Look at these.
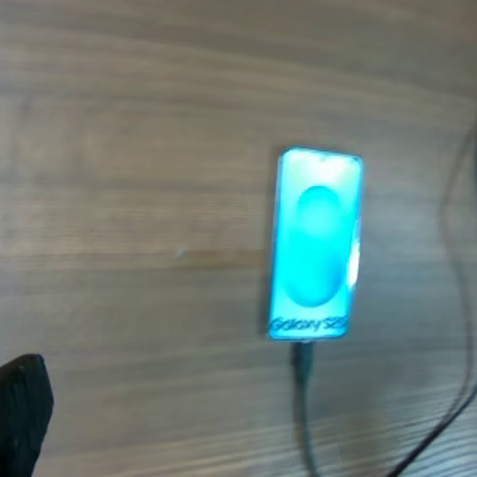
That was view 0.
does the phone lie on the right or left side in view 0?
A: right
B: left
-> A
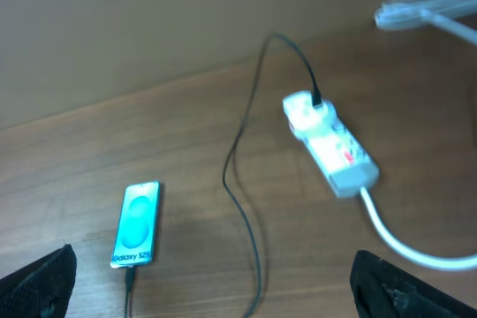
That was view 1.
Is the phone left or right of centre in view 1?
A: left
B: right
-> A
